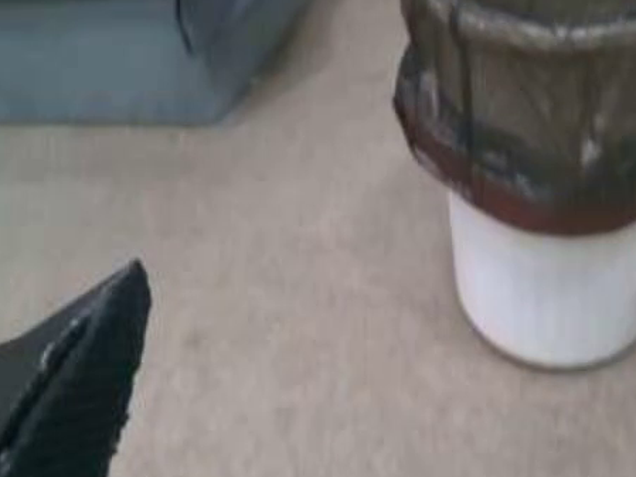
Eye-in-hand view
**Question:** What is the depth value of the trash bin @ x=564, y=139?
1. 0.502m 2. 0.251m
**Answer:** 1

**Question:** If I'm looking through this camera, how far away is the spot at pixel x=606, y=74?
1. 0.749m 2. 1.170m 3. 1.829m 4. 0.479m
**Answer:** 4

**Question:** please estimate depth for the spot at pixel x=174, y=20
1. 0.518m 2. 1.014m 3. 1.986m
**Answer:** 2

